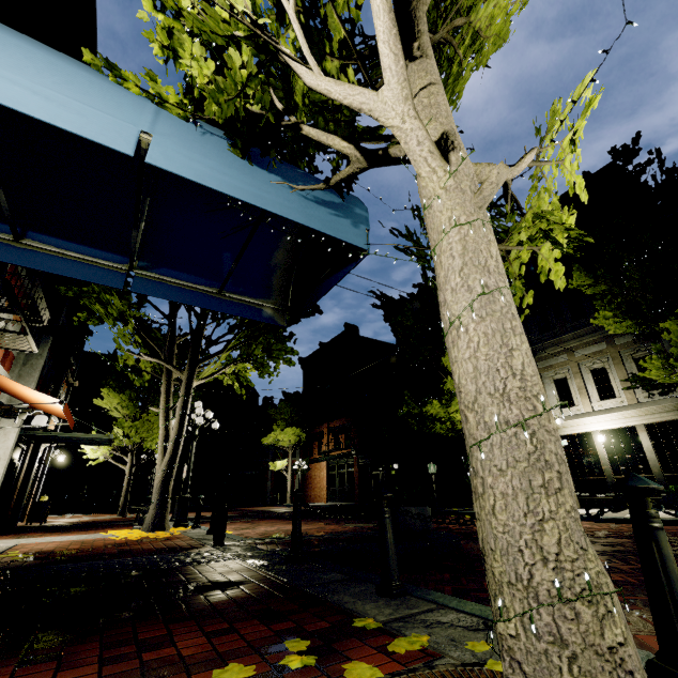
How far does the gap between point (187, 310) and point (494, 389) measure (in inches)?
367

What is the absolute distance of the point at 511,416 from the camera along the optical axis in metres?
1.21

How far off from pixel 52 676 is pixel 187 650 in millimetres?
662

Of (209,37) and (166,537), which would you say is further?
(166,537)

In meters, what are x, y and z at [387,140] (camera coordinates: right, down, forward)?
(0.34, -1.39, 2.40)

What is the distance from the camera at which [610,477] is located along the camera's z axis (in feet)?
45.0

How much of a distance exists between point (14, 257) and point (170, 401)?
7.94 metres

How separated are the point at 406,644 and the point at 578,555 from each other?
1505 millimetres

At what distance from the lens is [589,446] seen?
47.8 feet

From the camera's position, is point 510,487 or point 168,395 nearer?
point 510,487

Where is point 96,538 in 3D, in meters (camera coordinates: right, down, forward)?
(-5.66, 4.65, 7.99)

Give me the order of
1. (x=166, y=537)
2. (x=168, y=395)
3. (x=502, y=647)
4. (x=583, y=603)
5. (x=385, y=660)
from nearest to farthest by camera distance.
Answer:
(x=583, y=603), (x=502, y=647), (x=385, y=660), (x=166, y=537), (x=168, y=395)

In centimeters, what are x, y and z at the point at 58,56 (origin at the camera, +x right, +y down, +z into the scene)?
(-199, -200, 242)

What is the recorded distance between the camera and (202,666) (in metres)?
1.87

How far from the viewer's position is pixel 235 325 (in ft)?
35.5

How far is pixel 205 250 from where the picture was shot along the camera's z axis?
14.6 feet

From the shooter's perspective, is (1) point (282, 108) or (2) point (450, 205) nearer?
(2) point (450, 205)

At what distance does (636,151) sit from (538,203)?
10385 millimetres

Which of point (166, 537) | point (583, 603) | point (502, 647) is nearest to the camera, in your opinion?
point (583, 603)

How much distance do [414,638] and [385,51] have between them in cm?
312

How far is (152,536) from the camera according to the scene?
25.4 ft

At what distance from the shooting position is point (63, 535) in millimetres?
8915

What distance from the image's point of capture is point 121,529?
10.0 meters
